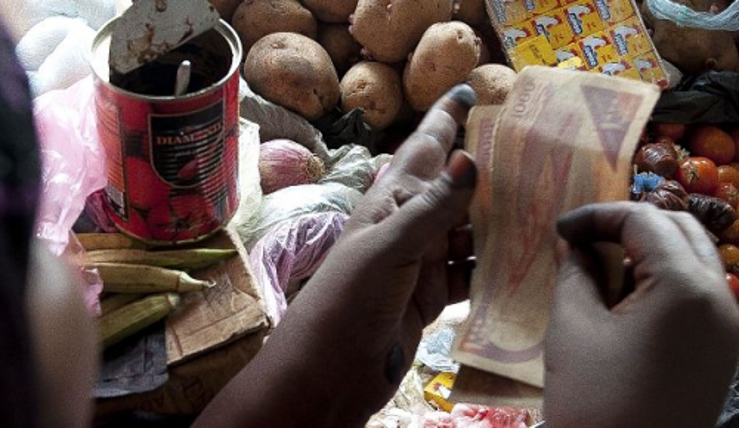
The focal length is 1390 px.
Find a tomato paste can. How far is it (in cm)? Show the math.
Pixel: (172, 137)
Endpoints: (166, 244), (175, 49)
Apparent span = √((175 - 166)² + (244 - 49)²) = 195 px
True span ≈ 10.7 cm
Distance from the camera = focal length · true span / apparent span = 1390 · 10.7 / 195 = 76.3 cm
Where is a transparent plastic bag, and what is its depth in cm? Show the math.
Pixel: (296, 207)
Endpoints: (237, 228), (358, 191)
Apparent span = √((358 - 237)² + (228 - 191)²) = 127 px
True span ≈ 9.2 cm
Distance from the camera = focal length · true span / apparent span = 1390 · 9.2 / 127 = 100.7 cm
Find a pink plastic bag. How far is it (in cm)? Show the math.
Pixel: (70, 171)
Endpoints: (67, 89), (93, 313)
Apparent span = √((93 - 67)² + (313 - 89)²) = 226 px
True span ≈ 13.3 cm
Distance from the camera = focal length · true span / apparent span = 1390 · 13.3 / 226 = 81.8 cm
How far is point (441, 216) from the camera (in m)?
0.673
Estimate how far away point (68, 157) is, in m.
0.822
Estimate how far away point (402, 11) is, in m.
1.188
